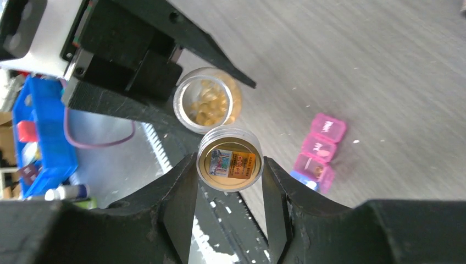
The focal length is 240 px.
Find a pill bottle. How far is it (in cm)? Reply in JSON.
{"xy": [230, 158], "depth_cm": 13.4}
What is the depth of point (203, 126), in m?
0.15
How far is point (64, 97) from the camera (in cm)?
16.0
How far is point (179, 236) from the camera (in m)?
0.10
